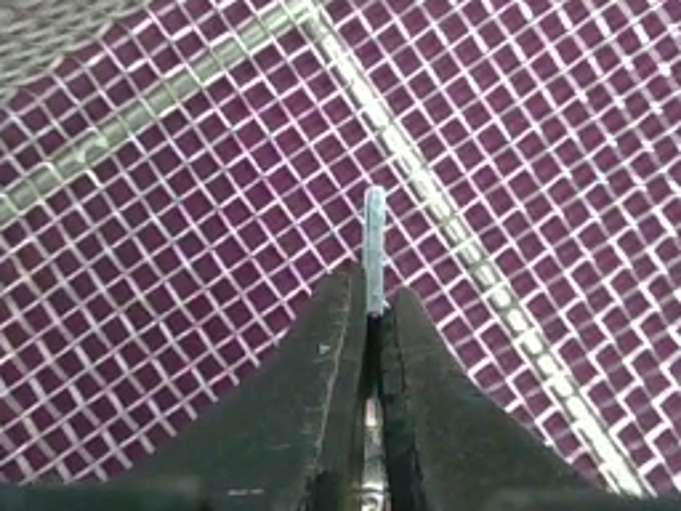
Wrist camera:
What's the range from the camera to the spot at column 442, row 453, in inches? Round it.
Depth: 3 in.

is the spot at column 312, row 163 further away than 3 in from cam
yes

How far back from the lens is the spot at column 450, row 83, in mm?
The spot at column 450, row 83 sits about 185 mm away.

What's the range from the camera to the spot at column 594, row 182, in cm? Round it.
Somewhere near 19 cm.

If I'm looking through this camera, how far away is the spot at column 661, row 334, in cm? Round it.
It's roughly 20 cm from the lens.

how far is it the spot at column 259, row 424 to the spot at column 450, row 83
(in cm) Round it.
Around 11 cm.

